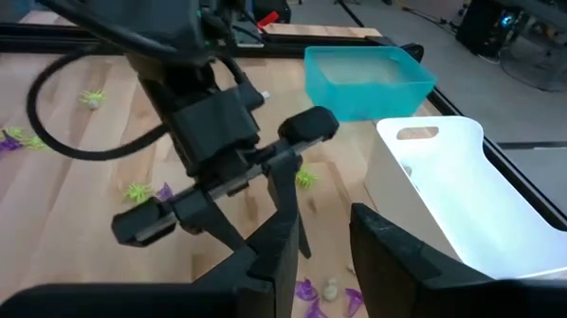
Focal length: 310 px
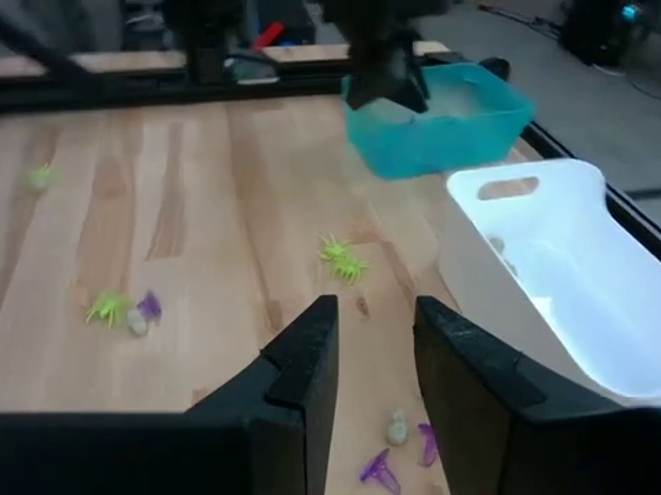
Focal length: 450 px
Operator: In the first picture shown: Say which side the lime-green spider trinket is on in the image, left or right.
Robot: Left.
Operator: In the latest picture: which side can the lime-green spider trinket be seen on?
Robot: Left.
